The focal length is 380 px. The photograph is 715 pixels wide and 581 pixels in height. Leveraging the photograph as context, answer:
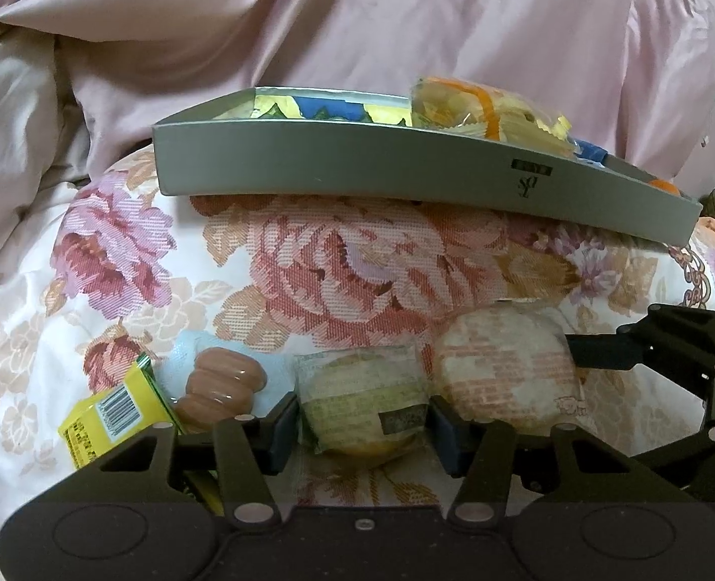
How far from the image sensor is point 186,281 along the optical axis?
201 mm

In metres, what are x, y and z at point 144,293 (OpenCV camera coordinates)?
(-0.123, 0.000, 0.193)

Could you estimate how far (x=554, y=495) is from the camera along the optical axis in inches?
2.23

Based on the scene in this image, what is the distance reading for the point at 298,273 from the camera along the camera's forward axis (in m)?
0.20

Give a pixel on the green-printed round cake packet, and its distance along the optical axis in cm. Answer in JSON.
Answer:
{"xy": [364, 403], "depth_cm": 13.1}

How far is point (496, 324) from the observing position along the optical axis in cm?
17.7

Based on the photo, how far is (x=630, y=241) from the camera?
0.21 m

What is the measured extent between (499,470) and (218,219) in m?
0.19

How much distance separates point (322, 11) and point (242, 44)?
0.14 m

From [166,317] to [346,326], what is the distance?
0.10 m

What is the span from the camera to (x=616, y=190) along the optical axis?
0.17m

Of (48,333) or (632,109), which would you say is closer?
(48,333)

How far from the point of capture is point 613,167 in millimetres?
282

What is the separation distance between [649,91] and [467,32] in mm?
359

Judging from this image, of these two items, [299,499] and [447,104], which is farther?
[447,104]

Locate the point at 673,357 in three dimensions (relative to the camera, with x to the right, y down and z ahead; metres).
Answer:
(0.142, 0.027, 0.123)

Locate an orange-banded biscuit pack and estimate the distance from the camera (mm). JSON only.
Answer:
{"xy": [492, 113], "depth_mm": 166}

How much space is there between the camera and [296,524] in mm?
54

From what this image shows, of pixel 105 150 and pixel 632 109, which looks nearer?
pixel 105 150
